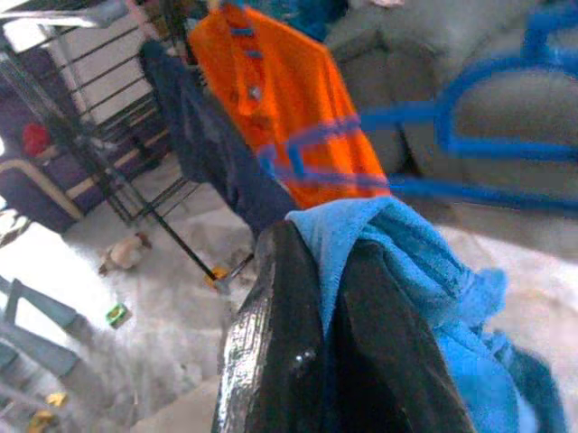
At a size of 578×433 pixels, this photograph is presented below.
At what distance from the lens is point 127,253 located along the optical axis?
1.402 m

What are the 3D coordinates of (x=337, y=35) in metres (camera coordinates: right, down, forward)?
(0.125, -0.489, 0.975)

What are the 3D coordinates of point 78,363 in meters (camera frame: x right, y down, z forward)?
(-0.678, 0.466, 1.157)

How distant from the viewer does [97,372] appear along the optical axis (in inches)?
43.43

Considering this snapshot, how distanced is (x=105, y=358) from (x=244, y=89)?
95.4cm

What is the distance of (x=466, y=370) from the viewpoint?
0.096 meters

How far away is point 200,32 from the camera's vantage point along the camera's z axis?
646 mm

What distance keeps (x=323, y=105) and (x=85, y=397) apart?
1057mm

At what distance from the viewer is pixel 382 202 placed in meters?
0.082

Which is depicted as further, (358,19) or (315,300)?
(358,19)

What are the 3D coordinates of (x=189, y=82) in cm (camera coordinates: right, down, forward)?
(-14.9, -19.8, 53.4)

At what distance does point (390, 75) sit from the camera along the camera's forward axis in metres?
0.948

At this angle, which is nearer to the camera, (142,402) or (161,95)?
(161,95)

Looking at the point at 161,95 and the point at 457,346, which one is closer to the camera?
the point at 457,346

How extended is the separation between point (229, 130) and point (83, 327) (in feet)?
3.573

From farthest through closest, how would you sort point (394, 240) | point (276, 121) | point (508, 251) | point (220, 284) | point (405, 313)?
point (220, 284) > point (508, 251) > point (276, 121) > point (394, 240) > point (405, 313)

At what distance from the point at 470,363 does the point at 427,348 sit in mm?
50

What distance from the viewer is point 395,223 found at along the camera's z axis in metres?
0.086

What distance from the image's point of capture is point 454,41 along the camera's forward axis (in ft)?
2.521

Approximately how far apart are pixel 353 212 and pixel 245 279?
44.13 inches

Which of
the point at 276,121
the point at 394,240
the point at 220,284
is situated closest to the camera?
the point at 394,240

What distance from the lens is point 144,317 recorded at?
1.206 m
